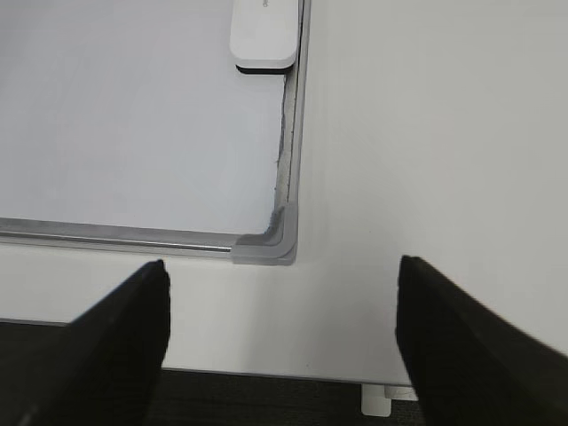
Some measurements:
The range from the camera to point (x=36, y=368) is 7.0 cm.
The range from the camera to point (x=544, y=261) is 31.9 cm.
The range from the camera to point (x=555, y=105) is 38.6 cm.
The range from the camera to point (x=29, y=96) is 39.4 cm.
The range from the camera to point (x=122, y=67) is 40.9 cm.
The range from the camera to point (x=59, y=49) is 42.1 cm.
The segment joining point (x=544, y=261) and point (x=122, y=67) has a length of 39.0 cm.
